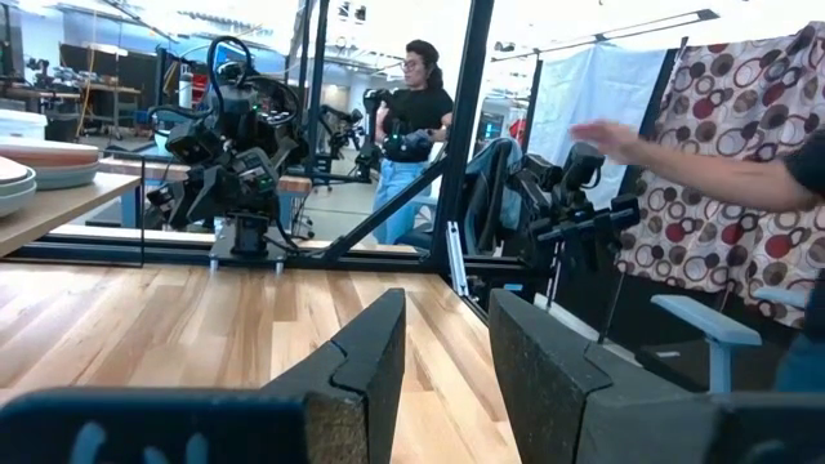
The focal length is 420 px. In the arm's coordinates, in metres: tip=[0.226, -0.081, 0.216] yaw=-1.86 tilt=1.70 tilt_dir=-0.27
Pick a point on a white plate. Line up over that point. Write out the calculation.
White plate: pixel (21, 201)
Where the gripper would land: below the picture
Offset right in the picture ≈ -0.352 m
Offset up in the picture ≈ 0.252 m
Picture right, in the arm's axes = (cos(yaw), sin(yaw)) = (cos(-1.86), sin(-1.86)) = (-0.285, -0.958)
Picture up, in the arm's axes = (-sin(yaw), cos(yaw)) = (0.958, -0.285)
Move = offset right · picture right + offset up · picture up = -0.352 · (-0.285, -0.958) + 0.252 · (0.958, -0.285) = (0.342, 0.265) m
Goal = tip + move = (0.226, -0.081) + (0.342, 0.265) = (0.568, 0.184) m
Distance to move = √(0.342² + 0.265²) = 0.433 m
Already lined up (within 0.02 m)? 0.433 ≥ 0.02, so no
